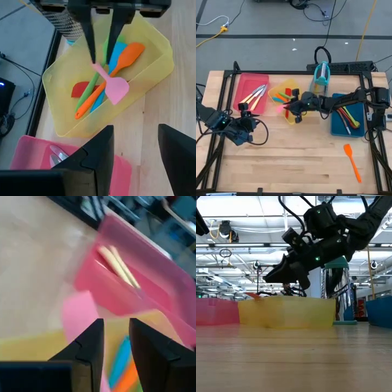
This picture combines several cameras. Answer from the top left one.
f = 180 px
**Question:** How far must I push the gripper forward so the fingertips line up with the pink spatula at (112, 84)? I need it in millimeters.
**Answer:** Approximately 184 millimeters

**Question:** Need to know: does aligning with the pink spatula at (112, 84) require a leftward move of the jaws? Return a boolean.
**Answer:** True

